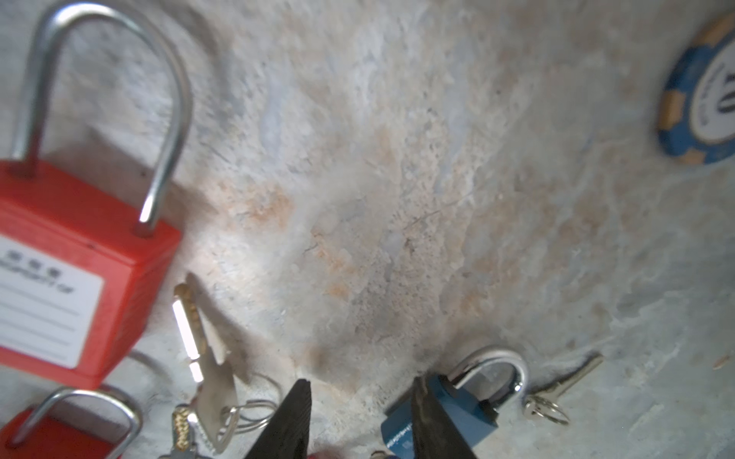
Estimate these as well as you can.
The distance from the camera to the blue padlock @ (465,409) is 10 cm.
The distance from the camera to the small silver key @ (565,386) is 12 cm.
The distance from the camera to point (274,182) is 8 cm.
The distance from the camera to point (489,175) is 8 cm.
